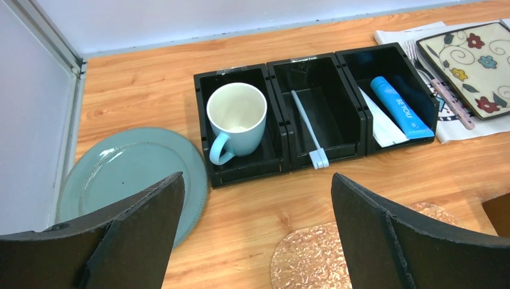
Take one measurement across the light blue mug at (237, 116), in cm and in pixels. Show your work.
True span ~ 11.2 cm
Edges: (235, 82), (240, 155)
Apparent span = sqrt((240 - 235)**2 + (155 - 82)**2) = 73 px
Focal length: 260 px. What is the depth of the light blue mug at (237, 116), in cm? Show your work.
Depth = focal length * true span / apparent span = 260 * 11.2 / 73 = 39.9 cm
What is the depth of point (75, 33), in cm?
52.8
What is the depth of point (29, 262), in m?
0.05
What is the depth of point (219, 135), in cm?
34.5
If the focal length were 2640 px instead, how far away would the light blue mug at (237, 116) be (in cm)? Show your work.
Depth = focal length * true span / apparent span = 2640 * 11.2 / 73 = 405.0 cm
